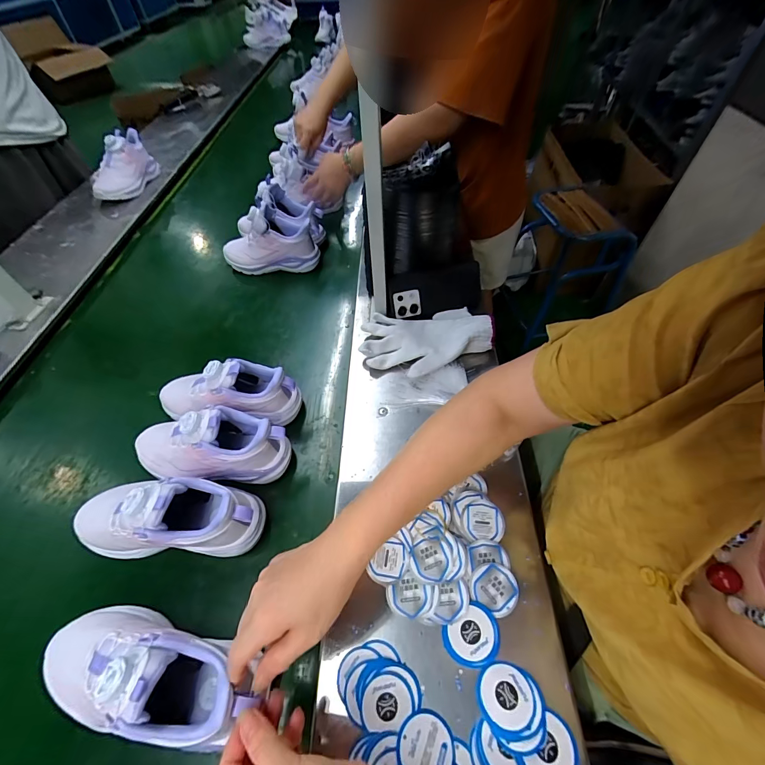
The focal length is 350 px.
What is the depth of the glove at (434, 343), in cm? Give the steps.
Opposite edges: (359, 348), (492, 340)
Actual size across the view ≈ 21.6 cm
Size in the image = √((492 − 359)² + (348 − 340)²) = 133 px
Depth = focal length × actual size ÷ size in the image = 350 × 21.6 ÷ 133 = 56.8 cm
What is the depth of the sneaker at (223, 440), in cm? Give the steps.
Opposite edges: (135, 439), (292, 448)
Actual size across the view ≈ 20.8 cm
Size in the image = √((292 − 135)² + (448 − 439)²) = 157 px
Depth = focal length × actual size ÷ size in the image = 350 × 20.8 ÷ 157 = 46.4 cm
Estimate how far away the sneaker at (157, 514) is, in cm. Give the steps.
Opposite edges: (72, 521), (265, 518)
Actual size across the view ≈ 22.4 cm
Size in the image = √((265 − 72)² + (521 − 518)²) = 193 px
Depth = focal length × actual size ÷ size in the image = 350 × 22.4 ÷ 193 = 40.6 cm
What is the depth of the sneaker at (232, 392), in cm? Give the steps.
Opposite edges: (159, 391), (302, 400)
Actual size across the view ≈ 20.9 cm
Size in the image = √((302 − 159)² + (400 − 391)²) = 143 px
Depth = focal length × actual size ÷ size in the image = 350 × 20.9 ÷ 143 = 51.2 cm
